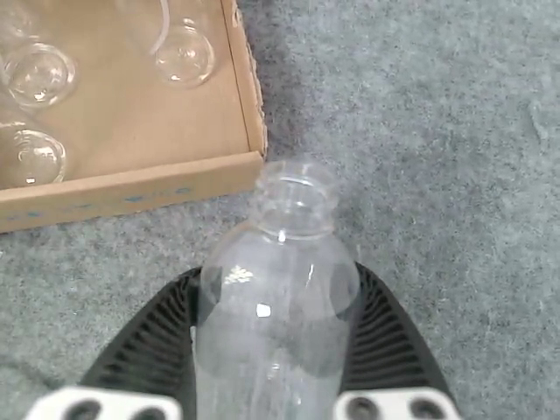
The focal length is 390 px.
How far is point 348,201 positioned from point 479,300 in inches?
3.44

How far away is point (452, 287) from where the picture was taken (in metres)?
0.214

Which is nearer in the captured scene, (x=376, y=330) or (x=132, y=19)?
(x=376, y=330)

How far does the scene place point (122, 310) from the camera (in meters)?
0.199

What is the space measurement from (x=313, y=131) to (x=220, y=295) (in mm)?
141

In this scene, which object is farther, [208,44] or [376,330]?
[208,44]

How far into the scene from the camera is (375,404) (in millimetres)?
76

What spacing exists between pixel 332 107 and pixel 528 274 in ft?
0.471

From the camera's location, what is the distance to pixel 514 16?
255 millimetres

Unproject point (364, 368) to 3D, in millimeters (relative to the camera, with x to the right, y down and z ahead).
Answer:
(17, 36, 90)

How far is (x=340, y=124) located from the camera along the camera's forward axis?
23.0 centimetres

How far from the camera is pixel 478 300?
0.699 feet

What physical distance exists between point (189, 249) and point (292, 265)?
113 mm

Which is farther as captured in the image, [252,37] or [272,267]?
[252,37]

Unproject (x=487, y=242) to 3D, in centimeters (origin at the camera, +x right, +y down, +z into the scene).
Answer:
(11.1, 1.8, 22.1)

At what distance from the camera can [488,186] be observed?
228 millimetres

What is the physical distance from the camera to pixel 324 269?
0.110 metres

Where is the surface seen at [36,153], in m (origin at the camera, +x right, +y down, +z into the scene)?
(-0.133, -0.030, 0.209)

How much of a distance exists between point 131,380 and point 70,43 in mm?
214

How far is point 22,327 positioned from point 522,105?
0.993ft

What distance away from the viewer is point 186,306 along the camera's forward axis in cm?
10.9
